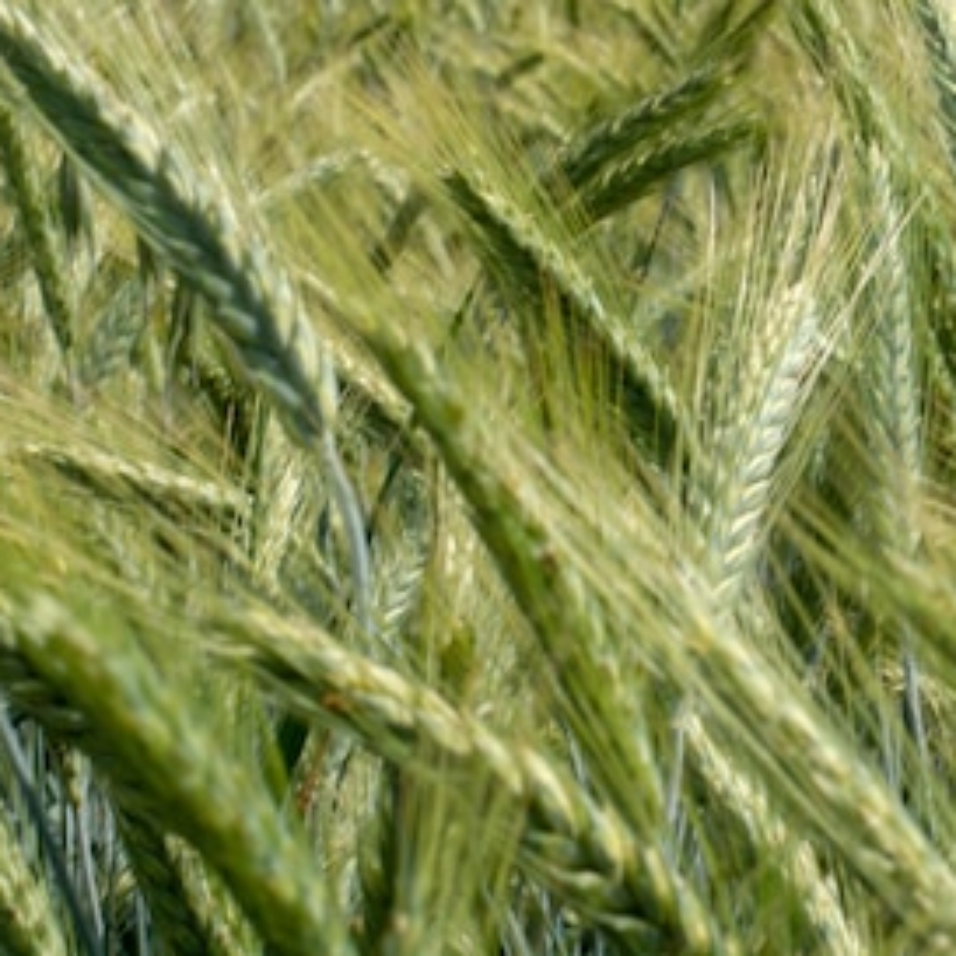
(1) Find the real distance, not the image one, between the wheat spike at pixel (516, 768) and the spot at (103, 460).
A: 48.1 cm
B: 22.7 cm
Solution: B
(2) I want to know how far the wheat spike at pixel (516, 768) is from the camera.
A: 99.5 cm
B: 59.9 cm
C: 36.1 cm
D: 21.8 cm
Solution: B
(3) Check which of the spot at (845, 183) and the spot at (579, 653) is farther from the camera.
A: the spot at (845, 183)
B: the spot at (579, 653)
Solution: A
(4) What's the z-distance of the spot at (103, 460) from the camera?
A: 79.5 cm
B: 37.2 cm
Solution: A
(5) depth of the spot at (632, 393)
A: 57.8 cm
B: 81.1 cm
Solution: B
(6) How far is the spot at (579, 653) located from the spot at (845, 183)?
A: 25.9 cm
B: 63.5 cm
C: 99.5 cm
D: 40.6 cm
Solution: A
